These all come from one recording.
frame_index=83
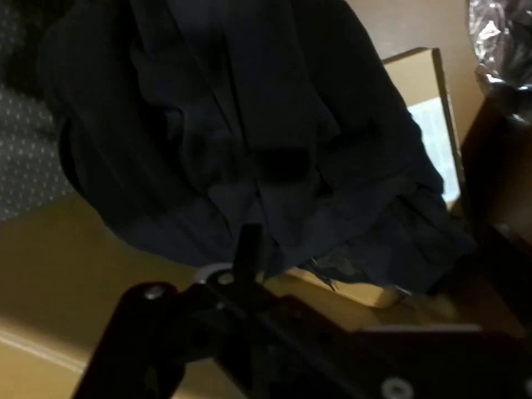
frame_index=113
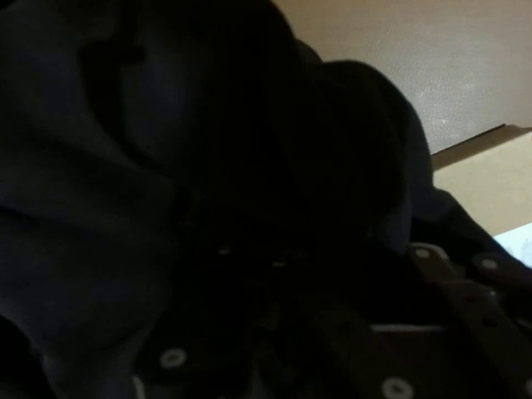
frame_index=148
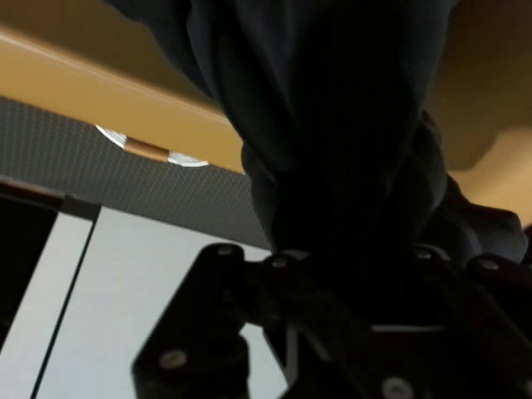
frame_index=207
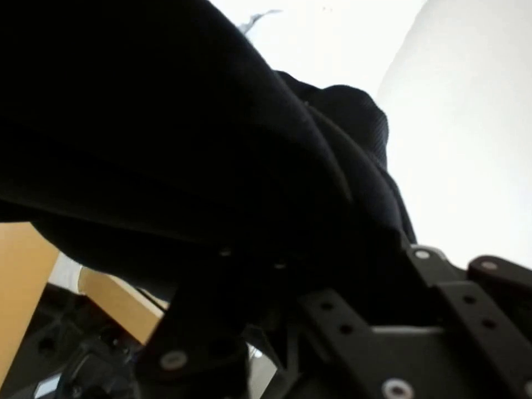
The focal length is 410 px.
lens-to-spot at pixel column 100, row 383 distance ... 81.5 cm
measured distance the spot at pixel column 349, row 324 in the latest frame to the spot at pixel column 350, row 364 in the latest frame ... 1.3 cm
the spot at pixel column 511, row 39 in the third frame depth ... 39.7 cm
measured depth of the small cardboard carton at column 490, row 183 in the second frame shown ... 22.2 cm
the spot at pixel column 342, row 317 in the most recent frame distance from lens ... 9.3 cm
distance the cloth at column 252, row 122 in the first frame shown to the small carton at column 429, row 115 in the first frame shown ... 21.8 cm
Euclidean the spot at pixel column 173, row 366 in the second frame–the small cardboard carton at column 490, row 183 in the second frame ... 20.6 cm
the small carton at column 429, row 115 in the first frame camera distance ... 43.8 cm
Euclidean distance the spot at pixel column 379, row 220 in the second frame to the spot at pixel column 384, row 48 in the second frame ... 16.4 cm
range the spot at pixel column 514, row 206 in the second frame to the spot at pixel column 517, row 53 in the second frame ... 9.1 cm
